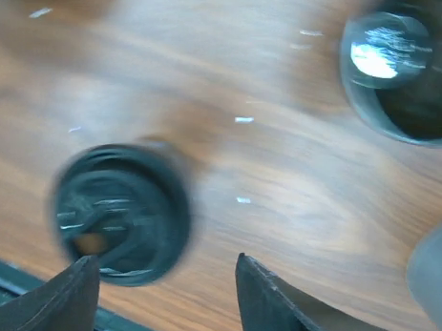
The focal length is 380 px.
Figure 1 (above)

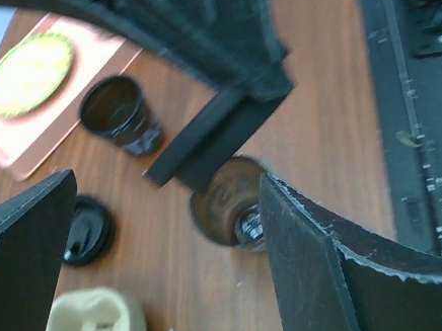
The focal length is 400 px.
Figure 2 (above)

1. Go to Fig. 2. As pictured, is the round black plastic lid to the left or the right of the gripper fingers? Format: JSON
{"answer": "left"}
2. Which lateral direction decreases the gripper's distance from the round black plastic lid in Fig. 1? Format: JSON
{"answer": "left"}
